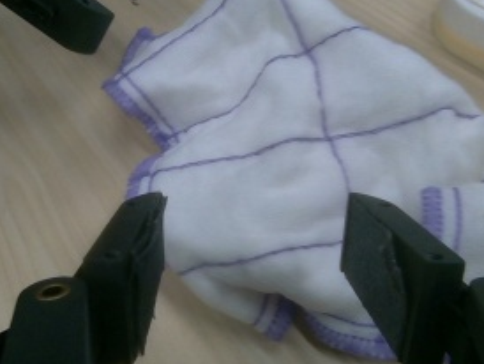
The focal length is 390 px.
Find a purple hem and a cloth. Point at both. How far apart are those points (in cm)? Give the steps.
Purple hem: at (368, 348), depth: about 13.8 cm
Cloth: at (295, 112), depth: about 15.8 cm
Gap in the image plane: about 9.2 cm
Depth gap = 15.8 - 13.8 = 2.0 cm
Distance = sqrt(gap in the image plane^2 + depth gap^2) = sqrt(9.2^2 + 2.0^2) = 9.4 cm
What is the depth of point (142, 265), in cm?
7.5
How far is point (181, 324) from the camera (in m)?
0.153
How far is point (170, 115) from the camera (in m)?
0.183
